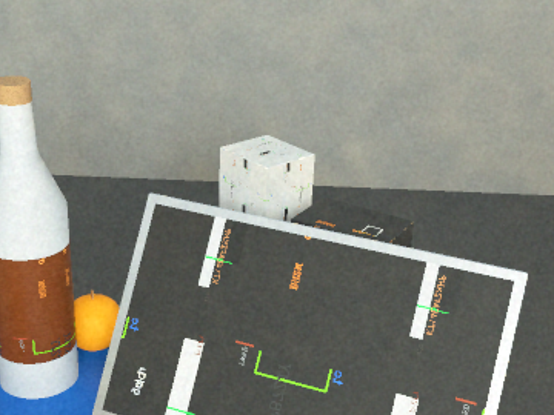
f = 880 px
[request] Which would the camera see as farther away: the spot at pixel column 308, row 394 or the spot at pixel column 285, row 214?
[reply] spot at pixel column 285, row 214
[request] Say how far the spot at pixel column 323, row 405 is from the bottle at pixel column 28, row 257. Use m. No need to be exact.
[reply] 0.29
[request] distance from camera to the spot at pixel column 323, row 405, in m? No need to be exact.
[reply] 0.73
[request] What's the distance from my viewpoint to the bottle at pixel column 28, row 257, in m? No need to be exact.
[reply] 0.78
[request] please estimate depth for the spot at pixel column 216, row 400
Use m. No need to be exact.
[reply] 0.76
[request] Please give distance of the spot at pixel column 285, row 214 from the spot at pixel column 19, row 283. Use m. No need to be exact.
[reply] 0.26
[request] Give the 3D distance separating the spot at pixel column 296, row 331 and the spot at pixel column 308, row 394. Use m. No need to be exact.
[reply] 0.05
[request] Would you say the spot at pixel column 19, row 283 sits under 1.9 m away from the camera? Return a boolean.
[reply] true
